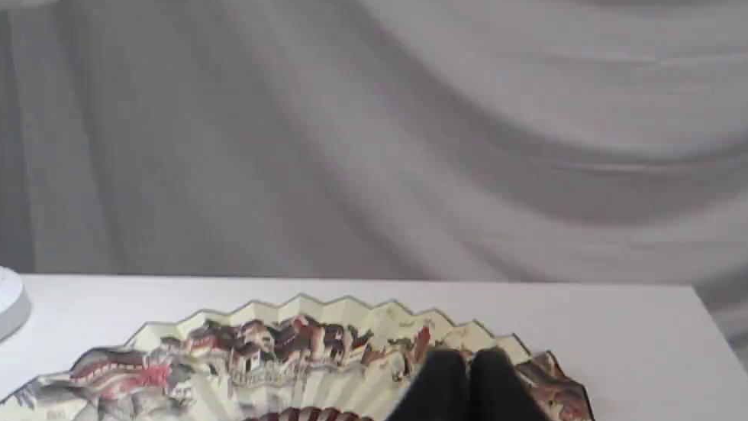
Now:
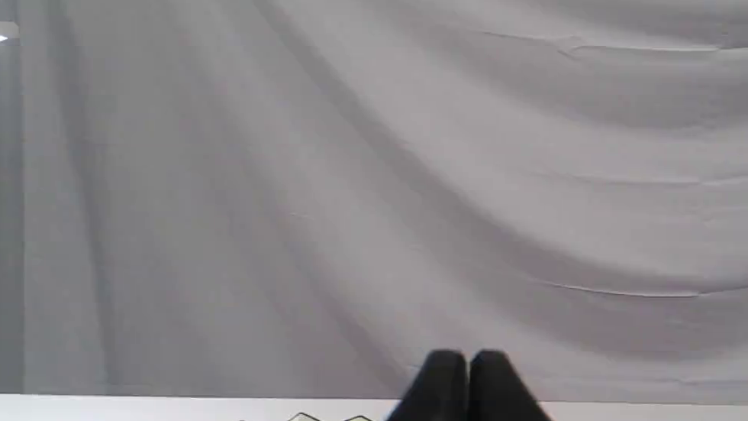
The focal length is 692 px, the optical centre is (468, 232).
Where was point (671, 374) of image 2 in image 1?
[617, 240]
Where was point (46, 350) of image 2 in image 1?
[51, 218]
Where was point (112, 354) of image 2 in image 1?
[113, 221]
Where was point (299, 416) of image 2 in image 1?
[299, 296]
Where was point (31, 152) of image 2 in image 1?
[14, 33]
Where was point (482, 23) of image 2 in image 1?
out of view
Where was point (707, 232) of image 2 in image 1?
[656, 114]
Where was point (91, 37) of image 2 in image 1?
out of view
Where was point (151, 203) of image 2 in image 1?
[136, 83]
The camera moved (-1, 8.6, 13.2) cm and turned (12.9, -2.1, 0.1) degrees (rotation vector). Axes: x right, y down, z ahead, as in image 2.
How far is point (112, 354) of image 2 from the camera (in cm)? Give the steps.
Same point in image 1: (113, 221)
Lens distortion: small
Without the rotation = (113, 221) rotated by (-12.9, 2.1, -0.1) degrees = (137, 378)
Parallax in x = 137 - 112 = 25 px
Pixels from centre = 137 - 468 = -331 px
Depth = (focal length * move right - pixels from centre * move ahead) / parallax = (692 * (-1) - (-331) * 13.2) / 25 = (-692 - (-4369.2)) / 25 = 3677.2 / 25 = 147.1 cm
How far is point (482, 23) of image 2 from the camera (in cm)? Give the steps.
Same point in image 1: out of view, so can't triangulate
Depth by eye ≈ 130.0 cm
